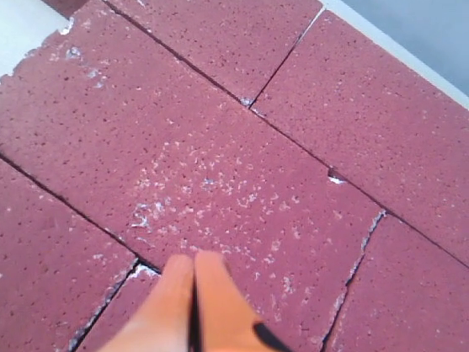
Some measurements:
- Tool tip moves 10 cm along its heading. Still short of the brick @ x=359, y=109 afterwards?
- Yes
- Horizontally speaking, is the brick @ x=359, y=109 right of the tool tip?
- Yes
